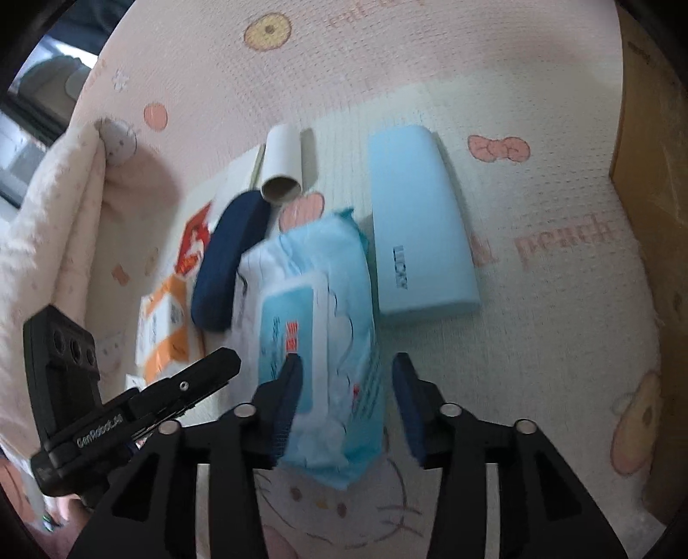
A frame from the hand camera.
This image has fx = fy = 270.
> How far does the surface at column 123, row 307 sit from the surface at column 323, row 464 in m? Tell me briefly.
Straight line: 0.605 m.
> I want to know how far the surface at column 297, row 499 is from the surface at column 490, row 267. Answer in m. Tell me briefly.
Best guess: 0.210 m.
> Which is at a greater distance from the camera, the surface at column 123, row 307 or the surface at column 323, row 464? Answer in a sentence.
It would be the surface at column 123, row 307.
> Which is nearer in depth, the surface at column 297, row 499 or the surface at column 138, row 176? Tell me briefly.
the surface at column 297, row 499
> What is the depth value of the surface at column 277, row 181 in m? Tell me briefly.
Around 0.260 m.
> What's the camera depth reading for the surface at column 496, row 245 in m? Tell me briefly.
Roughly 0.148 m.
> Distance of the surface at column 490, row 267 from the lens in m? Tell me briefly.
0.146 m or so.
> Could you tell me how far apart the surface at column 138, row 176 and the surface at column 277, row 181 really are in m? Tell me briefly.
0.469 m
